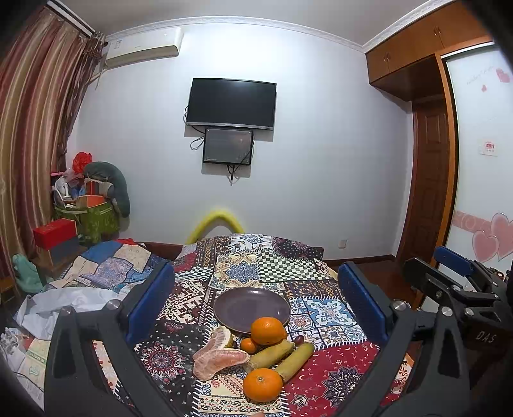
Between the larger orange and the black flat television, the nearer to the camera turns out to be the larger orange.
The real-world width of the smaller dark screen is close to thirty-eight centimetres.
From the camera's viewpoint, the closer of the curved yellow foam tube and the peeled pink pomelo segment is the peeled pink pomelo segment.
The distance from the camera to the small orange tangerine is thirty-two centimetres.
